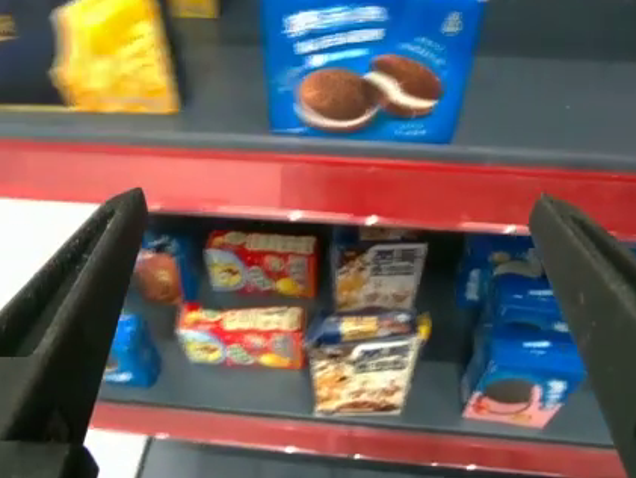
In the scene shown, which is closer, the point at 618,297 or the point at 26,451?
the point at 26,451

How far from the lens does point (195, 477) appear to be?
89.2 cm

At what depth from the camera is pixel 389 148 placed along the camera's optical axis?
0.977 ft

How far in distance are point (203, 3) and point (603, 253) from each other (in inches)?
15.53

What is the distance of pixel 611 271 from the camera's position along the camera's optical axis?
99mm

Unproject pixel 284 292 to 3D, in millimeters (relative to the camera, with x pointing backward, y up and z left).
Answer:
(-691, -74, 46)

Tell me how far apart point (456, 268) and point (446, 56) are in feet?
1.644

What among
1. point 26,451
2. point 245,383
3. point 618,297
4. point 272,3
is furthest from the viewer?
point 245,383

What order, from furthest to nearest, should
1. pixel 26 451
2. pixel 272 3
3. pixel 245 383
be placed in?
pixel 245 383 > pixel 272 3 > pixel 26 451

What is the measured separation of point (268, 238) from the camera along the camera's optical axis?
651 mm

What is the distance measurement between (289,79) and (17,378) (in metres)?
0.236

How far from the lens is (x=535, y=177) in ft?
0.960

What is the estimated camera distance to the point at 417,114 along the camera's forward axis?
0.940ft

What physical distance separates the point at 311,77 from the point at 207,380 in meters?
0.442

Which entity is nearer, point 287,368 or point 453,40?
point 453,40

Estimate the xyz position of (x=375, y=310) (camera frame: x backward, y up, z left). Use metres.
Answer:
(-0.526, -0.075, -0.061)

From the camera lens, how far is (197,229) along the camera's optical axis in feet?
2.252

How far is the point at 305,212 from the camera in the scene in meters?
0.316

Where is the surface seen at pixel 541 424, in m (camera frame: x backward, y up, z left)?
(-0.575, -0.212, -0.256)

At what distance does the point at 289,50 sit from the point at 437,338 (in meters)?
0.487

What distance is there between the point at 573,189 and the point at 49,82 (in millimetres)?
329

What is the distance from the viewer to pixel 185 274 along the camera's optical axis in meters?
0.650

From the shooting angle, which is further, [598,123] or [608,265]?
[598,123]
